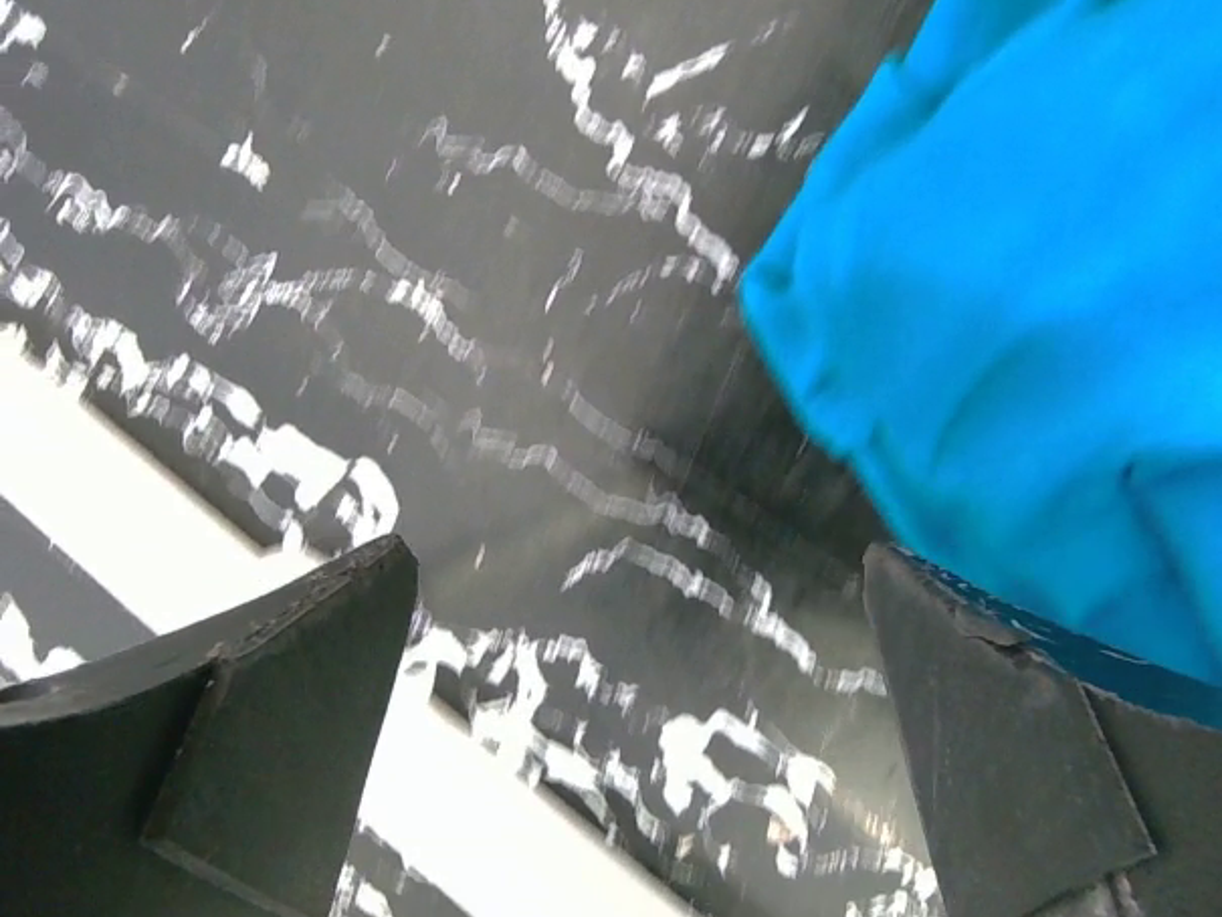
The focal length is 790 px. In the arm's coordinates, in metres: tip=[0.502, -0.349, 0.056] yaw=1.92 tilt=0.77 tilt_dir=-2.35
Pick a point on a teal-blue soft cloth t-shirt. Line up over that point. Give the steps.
Teal-blue soft cloth t-shirt: pixel (1016, 297)
Going straight down, the gripper lands at: (700, 516)
Error right in the image ≈ 0.061 m
Error up in the image ≈ 0.049 m
Image right, in the arm's axes = (cos(yaw), sin(yaw)) = (cos(1.92), sin(1.92)) = (-0.342, 0.940)
Image up, in the arm's axes = (-sin(yaw), cos(yaw)) = (-0.940, -0.342)
Move = error right · image right + error up · image up = 0.061 · (-0.342, 0.940) + 0.049 · (-0.940, -0.342) = (-0.067, 0.041) m
New position = tip + move = (0.502, -0.349) + (-0.067, 0.041) = (0.435, -0.308) m
Distance to move = √((-0.067)² + 0.041²) = 0.079 m
Lined up before the move (within 0.02 m)? 0.079 ≥ 0.02, so no
